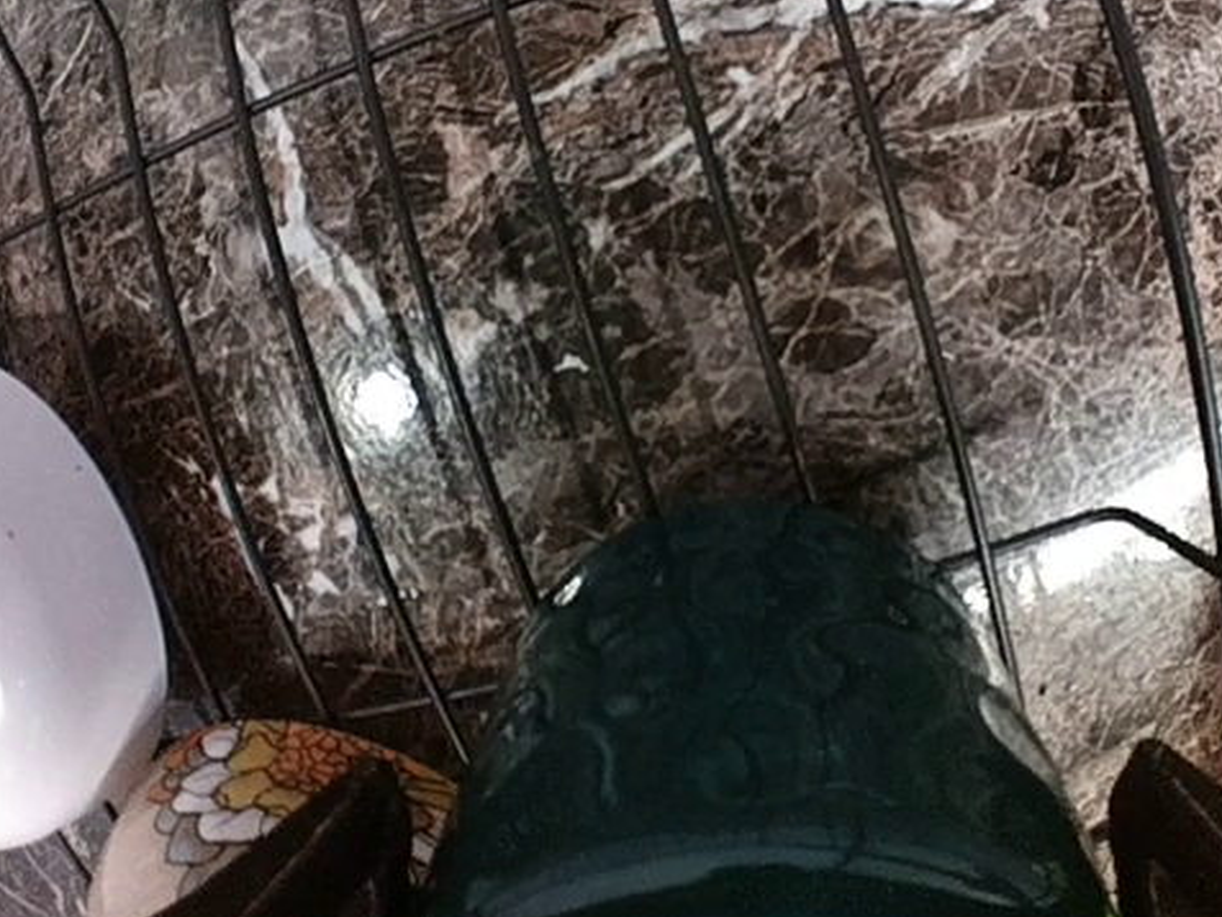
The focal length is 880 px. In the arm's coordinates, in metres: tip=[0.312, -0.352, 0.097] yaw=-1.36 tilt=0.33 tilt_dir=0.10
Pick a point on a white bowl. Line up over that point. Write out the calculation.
White bowl: pixel (55, 658)
Spot straight below the gripper: (746, 577)
Error right in the image ≈ -0.123 m
Error up in the image ≈ -0.001 m
Image right, in the arm's axes = (cos(yaw), sin(yaw)) = (cos(-1.36), sin(-1.36)) = (0.209, -0.978)
Image up, in the arm's axes = (-sin(yaw), cos(yaw)) = (0.978, 0.209)
Move = error right * image right + error up * image up = -0.123 * (0.209, -0.978) + (-0.001) * (0.978, 0.209) = (-0.027, 0.120) m
Goal = tip + move = (0.312, -0.352) + (-0.027, 0.120) = (0.285, -0.232) m
Distance to move = sqrt((-0.027)^2 + 0.120^2) = 0.123 m
Already lined up (within 0.02 m)? 0.123 >= 0.02, so no
